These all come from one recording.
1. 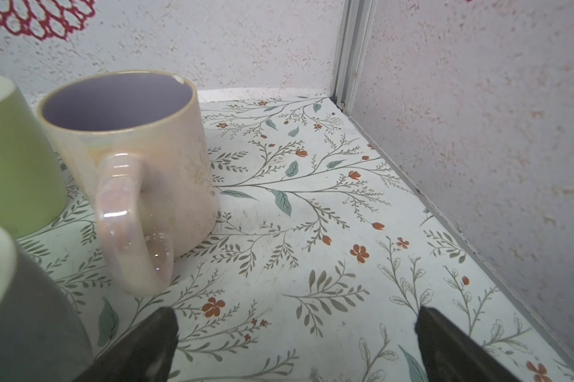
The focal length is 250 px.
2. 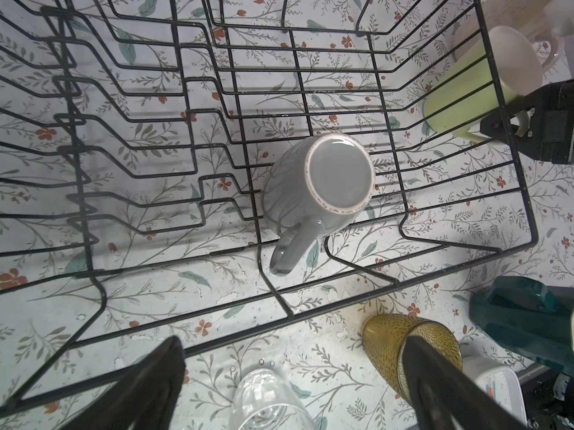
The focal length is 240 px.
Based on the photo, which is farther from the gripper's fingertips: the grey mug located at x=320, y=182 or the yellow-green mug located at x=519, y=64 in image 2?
the yellow-green mug

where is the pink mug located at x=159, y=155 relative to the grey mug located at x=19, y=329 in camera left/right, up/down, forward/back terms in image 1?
right 2.0 cm, then up 6.5 cm, then forward 5.5 cm

